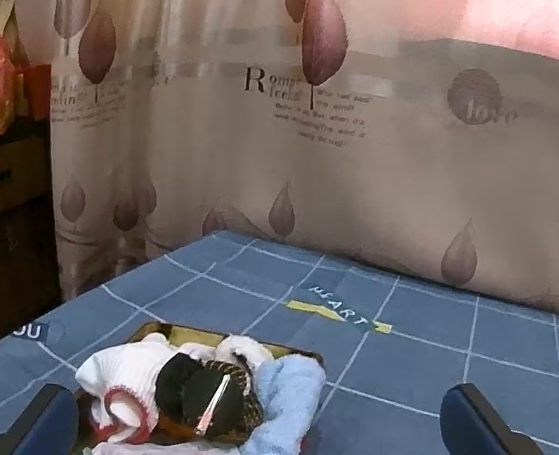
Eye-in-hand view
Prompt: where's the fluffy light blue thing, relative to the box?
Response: the fluffy light blue thing is in the box, on its right side.

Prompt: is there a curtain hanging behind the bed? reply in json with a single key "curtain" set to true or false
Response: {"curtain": true}

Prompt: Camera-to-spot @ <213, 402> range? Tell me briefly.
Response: Roughly 26.0 cm.

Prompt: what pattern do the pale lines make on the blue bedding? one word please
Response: grid

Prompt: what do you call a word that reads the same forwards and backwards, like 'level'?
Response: it's called a palindrome.

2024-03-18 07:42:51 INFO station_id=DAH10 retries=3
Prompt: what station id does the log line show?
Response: the station id is DAH10

